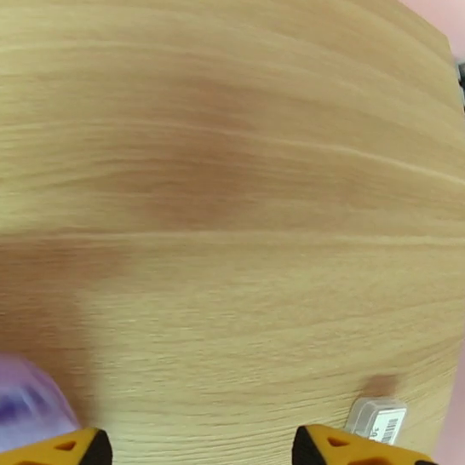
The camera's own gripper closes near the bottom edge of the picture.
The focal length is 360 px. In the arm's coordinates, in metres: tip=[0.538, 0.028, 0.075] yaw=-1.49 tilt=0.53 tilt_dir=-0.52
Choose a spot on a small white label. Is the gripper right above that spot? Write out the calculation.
Small white label: at (381, 418)
Where the gripper would land: (158, 376)
Offset right in the image ≈ 0.124 m
Offset up in the image ≈ -0.044 m
Image right, in the arm's axes = (cos(yaw), sin(yaw)) = (cos(-1.49), sin(-1.49)) = (0.081, -0.997)
Image up, in the arm's axes = (-sin(yaw), cos(yaw)) = (0.997, 0.081)
Move = offset right * image right + offset up * image up = 0.124 * (0.081, -0.997) + (-0.044) * (0.997, 0.081) = (-0.034, -0.127) m
Target = tip + move = (0.538, 0.028) + (-0.034, -0.127) = (0.504, -0.099) m
Distance to move = sqrt((-0.034)^2 + (-0.127)^2) = 0.131 m
Lined up (within 0.02 m)? 0.131 >= 0.02, so no
